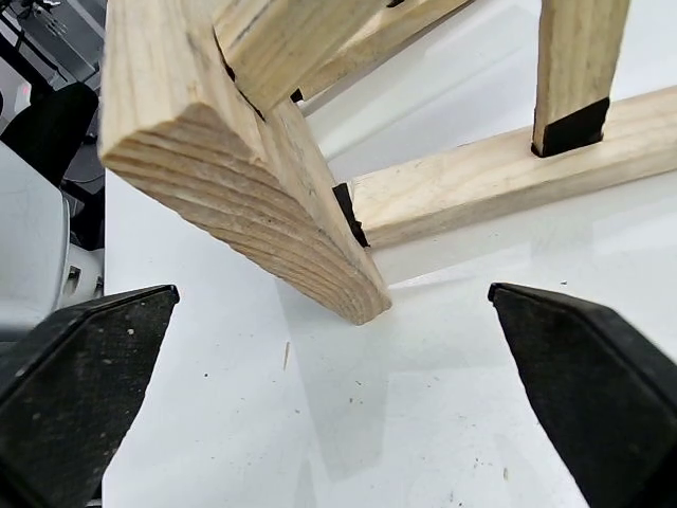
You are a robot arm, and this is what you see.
camera distance difference the spot at pixel column 490, row 228 vs the spot at pixel column 179, row 199 (centimeters) ... 9.3
camera distance difference the spot at pixel column 446, row 178 vs the spot at pixel column 169, row 130 (centimeters) ... 10.0
camera distance difference the spot at pixel column 443, row 16 vs the spot at pixel column 583, row 133 (centimeters) ... 11.5
camera range to the spot at pixel column 588, row 382 (centimeters) ... 6.2
3D dist the spot at pixel column 490, row 228 to the spot at pixel column 169, row 130 (centimeters) ... 15.8
3D dist the spot at pixel column 443, row 16 to the spot at pixel column 583, row 133 (centimeters) ... 18.6
